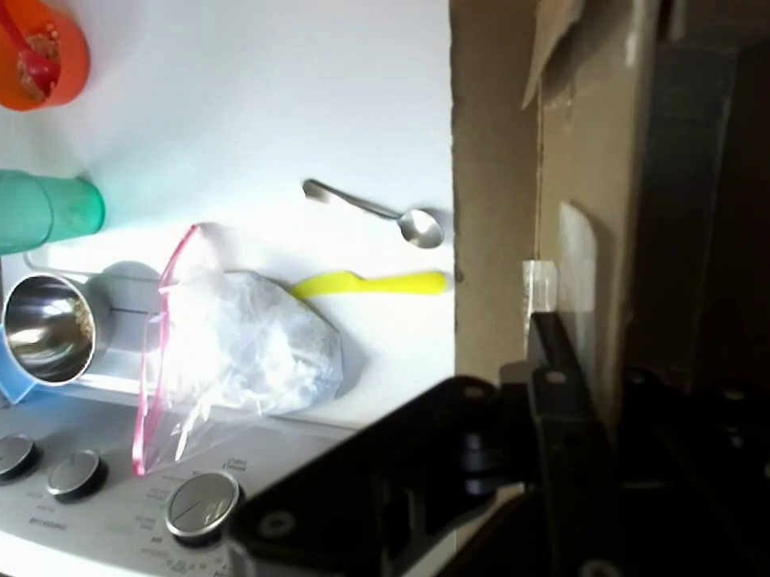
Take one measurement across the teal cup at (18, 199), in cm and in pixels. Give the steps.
True size ≈ 8.2 cm
Opposite edges: (18, 171), (18, 252)
Size in the image = 252 - 171 = 81 px
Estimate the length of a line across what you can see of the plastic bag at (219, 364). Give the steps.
True size ≈ 20.4 cm
Opposite edges: (173, 253), (245, 425)
Size in the image = √((245 - 173)² + (425 - 253)²) = 186 px
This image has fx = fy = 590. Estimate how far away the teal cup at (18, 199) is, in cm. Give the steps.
Distance = focal length × true size / size in the image = 590 × 8.2 / 81 = 59.7 cm
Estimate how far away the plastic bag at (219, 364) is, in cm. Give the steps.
Distance = focal length × true size / size in the image = 590 × 20.4 / 186 = 64.7 cm
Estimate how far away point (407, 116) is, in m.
0.576
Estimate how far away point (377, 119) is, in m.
0.584
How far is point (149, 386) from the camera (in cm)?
68.7
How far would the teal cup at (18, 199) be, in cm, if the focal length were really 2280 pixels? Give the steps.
Distance = focal length × true size / size in the image = 2280 × 8.2 / 81 = 230.8 cm
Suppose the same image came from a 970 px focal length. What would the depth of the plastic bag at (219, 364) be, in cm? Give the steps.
Distance = focal length × true size / size in the image = 970 × 20.4 / 186 = 106.4 cm
